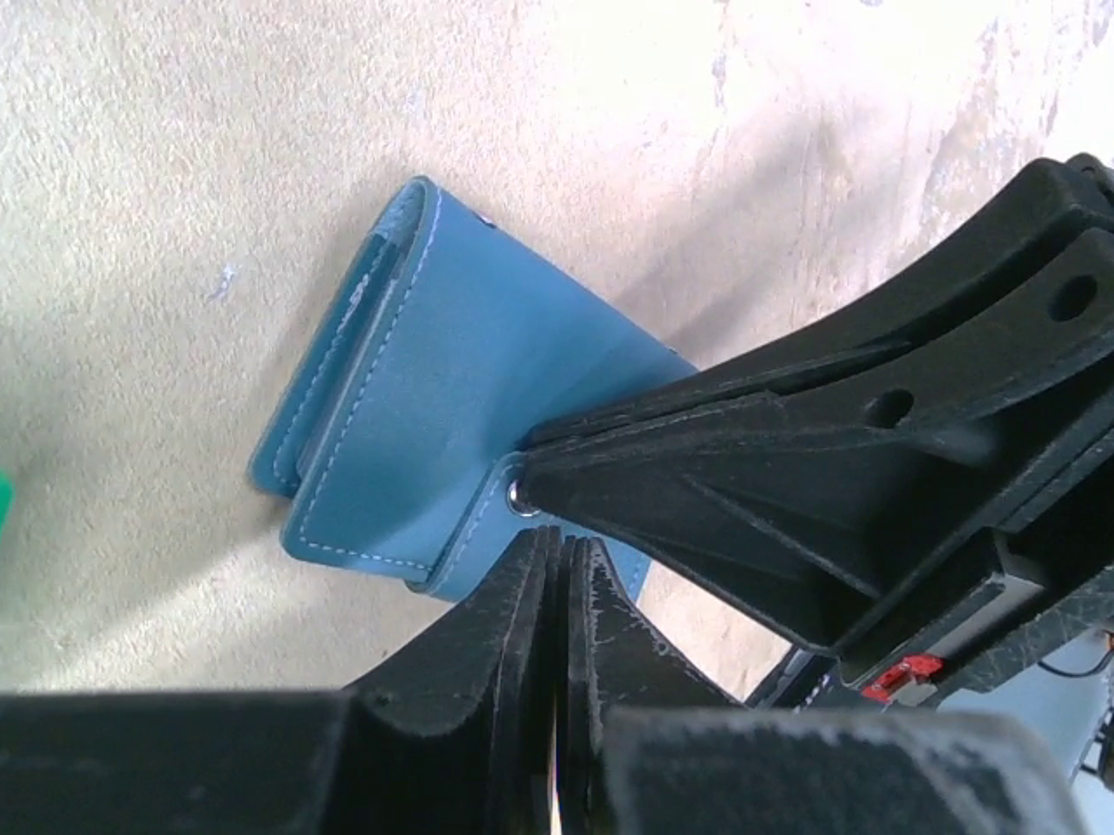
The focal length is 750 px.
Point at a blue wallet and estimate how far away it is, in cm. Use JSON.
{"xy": [469, 347], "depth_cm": 16.4}
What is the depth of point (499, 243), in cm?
16.3
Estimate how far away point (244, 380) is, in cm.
14.8
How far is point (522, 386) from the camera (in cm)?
17.5
